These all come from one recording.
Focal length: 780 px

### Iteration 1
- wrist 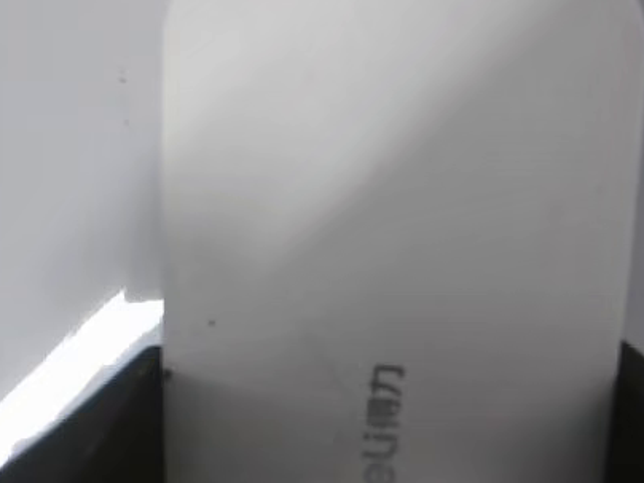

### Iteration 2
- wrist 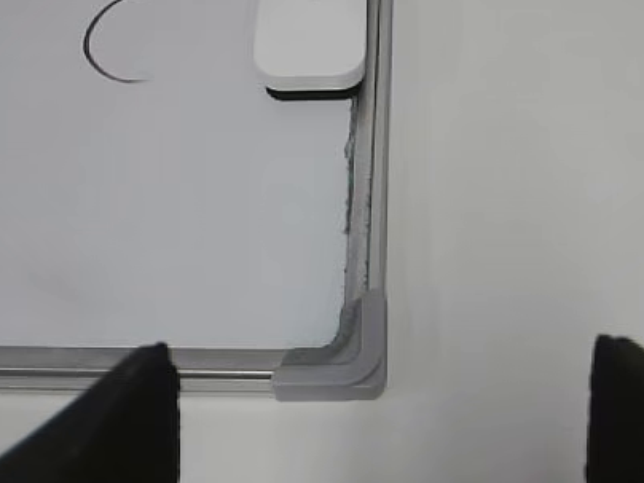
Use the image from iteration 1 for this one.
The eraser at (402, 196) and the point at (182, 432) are 0.045m apart.
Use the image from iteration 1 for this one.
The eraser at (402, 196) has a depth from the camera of 0.097m.
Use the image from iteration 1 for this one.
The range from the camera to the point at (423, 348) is 0.099m.
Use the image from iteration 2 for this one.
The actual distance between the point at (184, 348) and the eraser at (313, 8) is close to 0.214m.
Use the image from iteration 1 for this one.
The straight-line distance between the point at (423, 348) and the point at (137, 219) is 0.073m.
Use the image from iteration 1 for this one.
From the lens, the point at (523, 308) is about 0.097m away.
